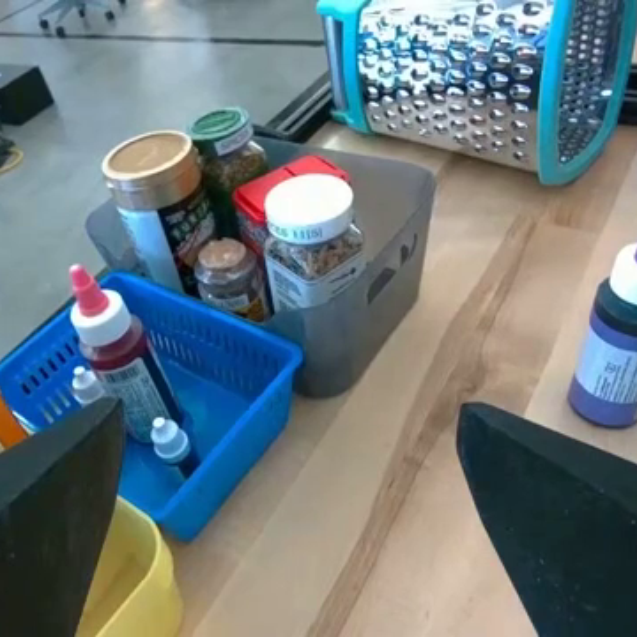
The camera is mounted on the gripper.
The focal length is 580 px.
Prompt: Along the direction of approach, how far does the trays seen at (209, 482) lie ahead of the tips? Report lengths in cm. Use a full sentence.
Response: In the pointing direction, the distance still to close between the jaws and the trays seen at (209, 482) is 13.3 cm.

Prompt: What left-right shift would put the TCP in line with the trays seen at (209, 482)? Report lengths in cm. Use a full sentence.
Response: The sideways correction needed to align the end effector with the trays seen at (209, 482) is 2.5 cm left.

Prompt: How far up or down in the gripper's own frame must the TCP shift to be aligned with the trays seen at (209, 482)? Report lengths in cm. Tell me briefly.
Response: Go 10.8 cm down.

